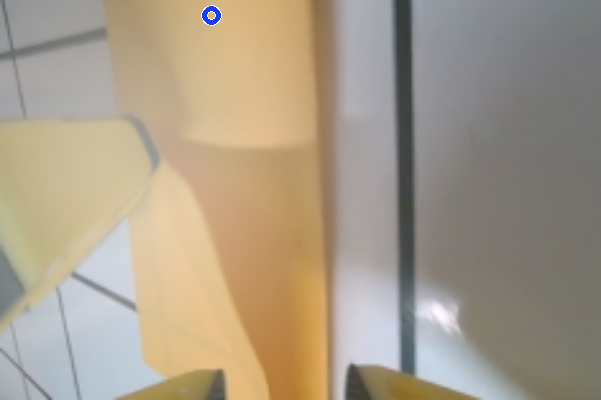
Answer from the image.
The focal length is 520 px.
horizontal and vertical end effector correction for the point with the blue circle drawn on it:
left 0.018m, up 0.057m
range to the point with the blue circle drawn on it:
0.125m
